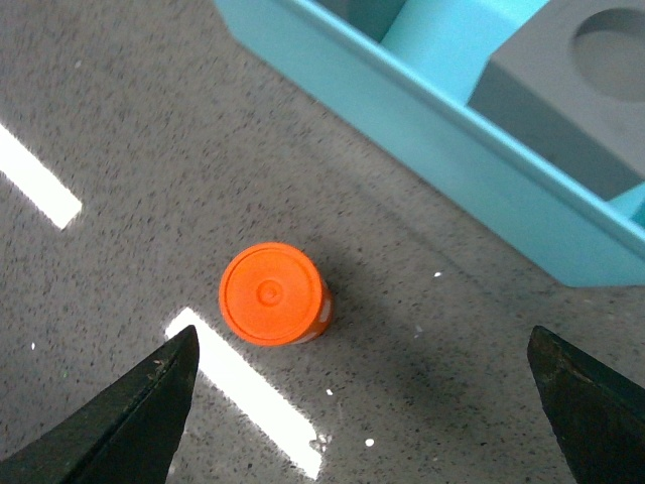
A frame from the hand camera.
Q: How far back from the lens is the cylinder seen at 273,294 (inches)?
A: 6.8 in
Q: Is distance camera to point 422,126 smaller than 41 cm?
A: yes
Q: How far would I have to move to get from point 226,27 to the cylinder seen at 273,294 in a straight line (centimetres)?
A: 23.2 cm
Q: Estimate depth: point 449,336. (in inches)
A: 9.4 in
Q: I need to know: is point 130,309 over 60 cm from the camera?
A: no
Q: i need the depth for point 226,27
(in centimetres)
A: 30.1 cm
